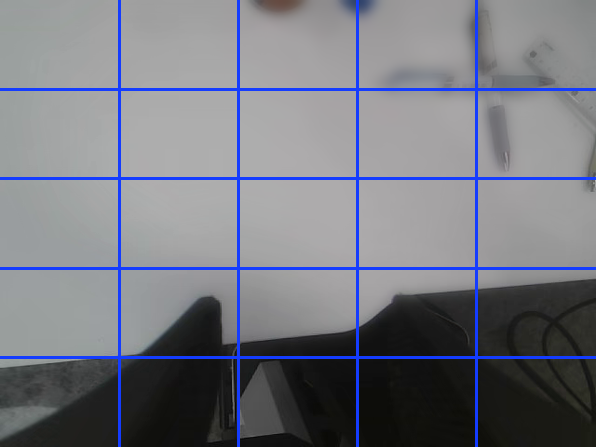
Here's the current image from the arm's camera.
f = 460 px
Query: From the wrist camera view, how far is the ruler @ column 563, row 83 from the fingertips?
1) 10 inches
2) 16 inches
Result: 2
